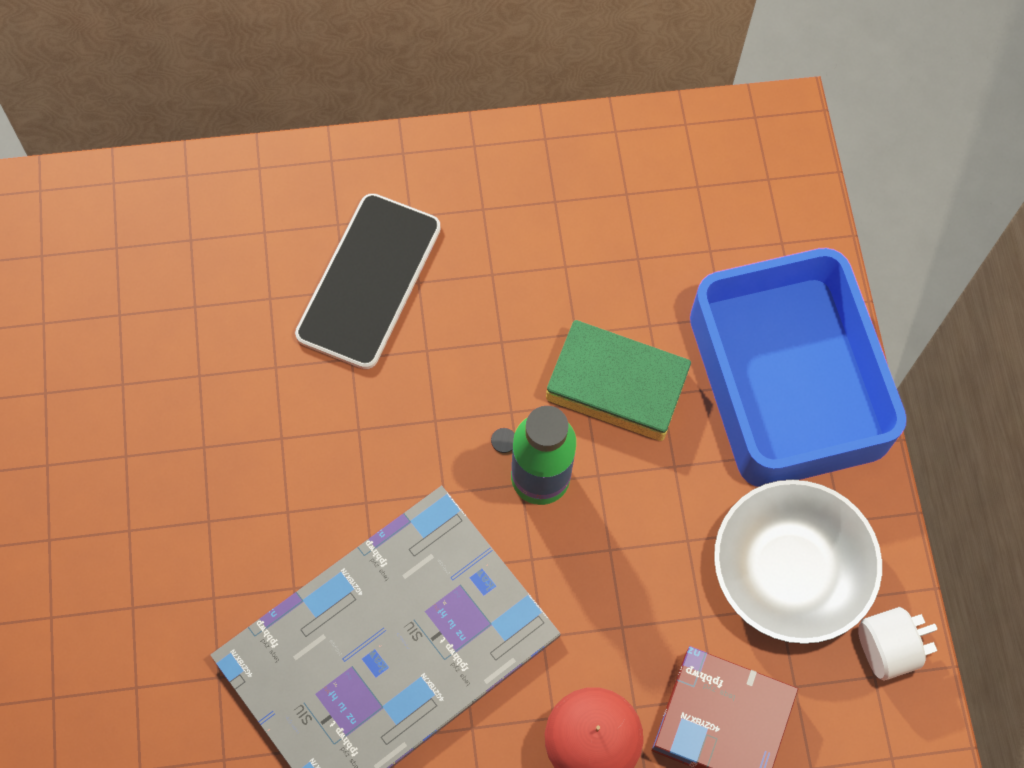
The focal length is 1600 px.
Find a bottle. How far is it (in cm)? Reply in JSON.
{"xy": [543, 456], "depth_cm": 113.4}
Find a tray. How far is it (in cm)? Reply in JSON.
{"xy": [796, 367], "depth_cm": 126.3}
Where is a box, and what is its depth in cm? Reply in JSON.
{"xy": [723, 715], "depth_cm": 114.0}
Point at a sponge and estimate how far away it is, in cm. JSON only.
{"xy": [618, 380], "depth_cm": 123.2}
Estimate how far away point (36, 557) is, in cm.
119.6
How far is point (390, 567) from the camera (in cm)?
118.9
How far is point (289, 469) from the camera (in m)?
1.226
